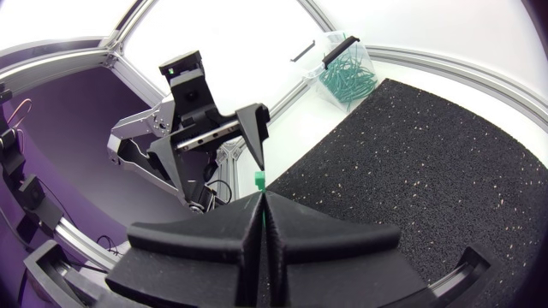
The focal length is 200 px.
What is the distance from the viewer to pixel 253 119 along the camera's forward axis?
207mm

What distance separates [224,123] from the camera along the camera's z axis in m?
0.233

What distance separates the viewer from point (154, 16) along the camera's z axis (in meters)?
0.584

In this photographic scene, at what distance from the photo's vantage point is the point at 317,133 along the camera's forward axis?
1.828 feet

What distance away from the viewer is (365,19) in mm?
477

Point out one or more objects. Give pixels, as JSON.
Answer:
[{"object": "transparent bin", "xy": [347, 72]}]

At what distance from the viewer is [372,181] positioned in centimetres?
31.4

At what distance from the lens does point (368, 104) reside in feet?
1.460

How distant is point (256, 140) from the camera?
19.1 centimetres

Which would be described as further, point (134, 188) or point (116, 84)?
point (116, 84)

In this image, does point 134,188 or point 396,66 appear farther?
point 134,188

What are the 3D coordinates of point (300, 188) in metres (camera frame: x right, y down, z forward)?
(0.082, 0.104, 0.443)

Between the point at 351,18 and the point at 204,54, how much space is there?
1.924 ft

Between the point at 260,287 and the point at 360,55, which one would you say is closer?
the point at 260,287

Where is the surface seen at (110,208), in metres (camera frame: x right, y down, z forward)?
(-1.136, 0.467, 1.022)

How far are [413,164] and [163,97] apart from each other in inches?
33.51

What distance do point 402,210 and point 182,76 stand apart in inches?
14.35

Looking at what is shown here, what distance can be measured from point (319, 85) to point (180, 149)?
0.418 metres
